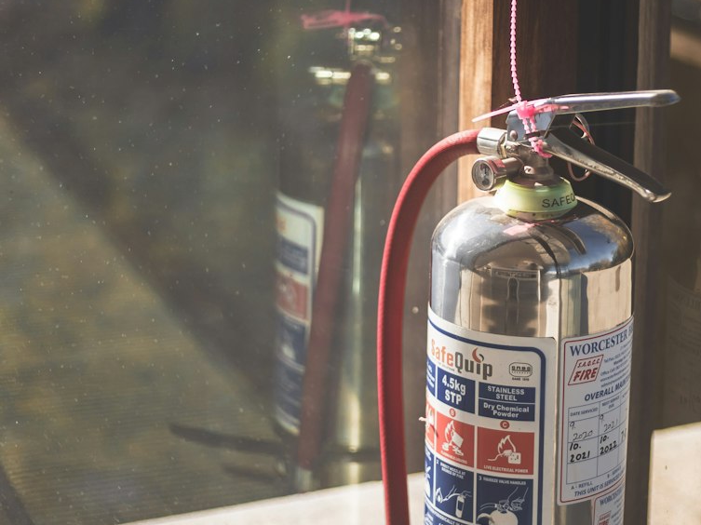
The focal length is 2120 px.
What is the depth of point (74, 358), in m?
1.81
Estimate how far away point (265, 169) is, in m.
1.83
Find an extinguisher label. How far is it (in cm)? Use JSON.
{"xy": [487, 462], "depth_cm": 160.4}
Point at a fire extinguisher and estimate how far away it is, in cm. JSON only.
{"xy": [518, 448], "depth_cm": 159.3}
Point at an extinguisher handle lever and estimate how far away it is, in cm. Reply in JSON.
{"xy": [609, 101], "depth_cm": 155.9}
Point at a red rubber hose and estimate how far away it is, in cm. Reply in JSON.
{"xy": [396, 343], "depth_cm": 171.3}
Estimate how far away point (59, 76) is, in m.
1.75
